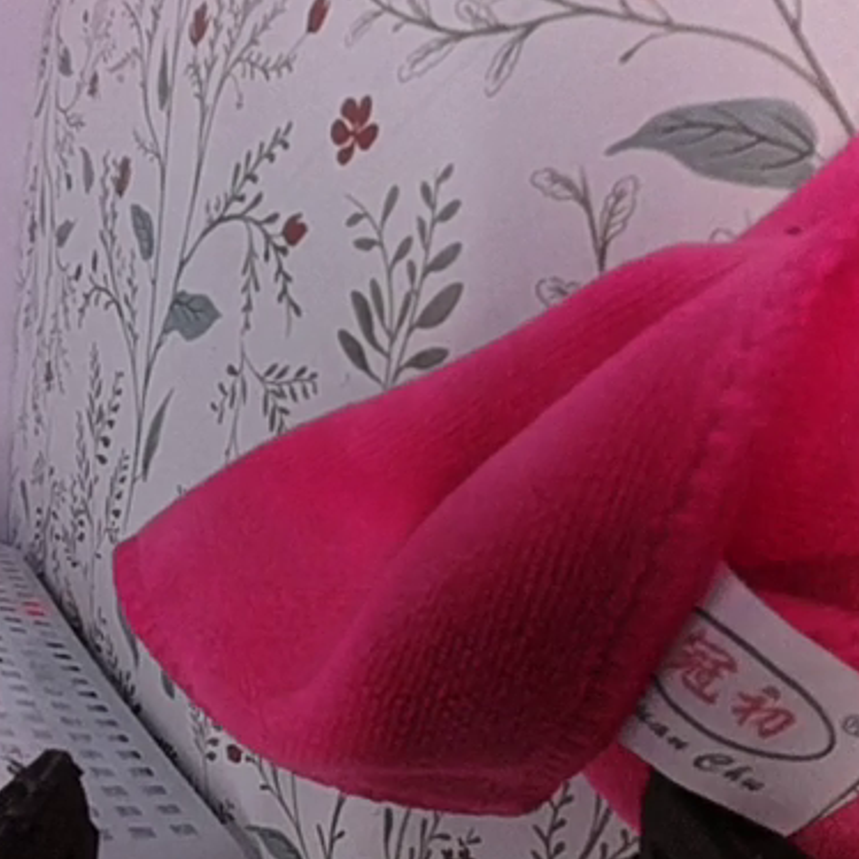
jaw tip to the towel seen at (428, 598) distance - 0.035 m
